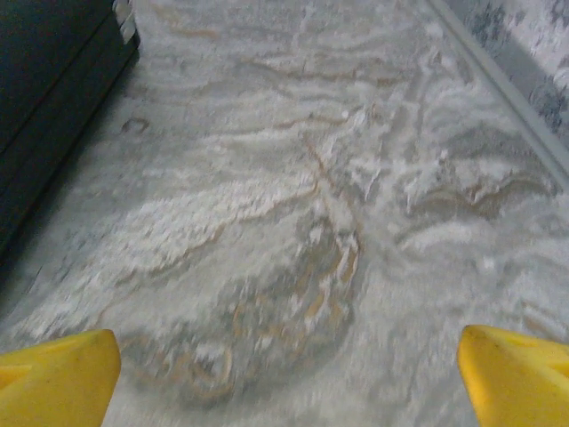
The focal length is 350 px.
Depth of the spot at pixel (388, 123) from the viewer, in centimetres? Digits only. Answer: 21.4
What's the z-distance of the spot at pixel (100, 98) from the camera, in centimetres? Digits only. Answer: 18.2
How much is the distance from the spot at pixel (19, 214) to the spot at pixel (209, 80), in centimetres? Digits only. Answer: 13.2
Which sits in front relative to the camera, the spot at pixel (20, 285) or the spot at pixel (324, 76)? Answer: spot at pixel (20, 285)
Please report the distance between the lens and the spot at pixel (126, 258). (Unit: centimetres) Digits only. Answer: 15.8
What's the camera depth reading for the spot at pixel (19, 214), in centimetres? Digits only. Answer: 14.1
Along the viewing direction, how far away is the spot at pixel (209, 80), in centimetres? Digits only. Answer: 22.0
